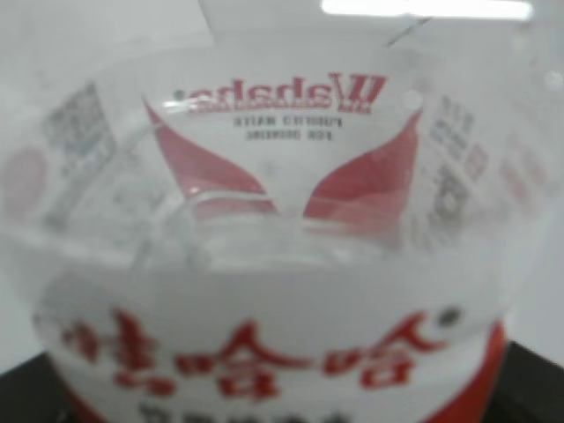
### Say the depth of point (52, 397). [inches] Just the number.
2.4

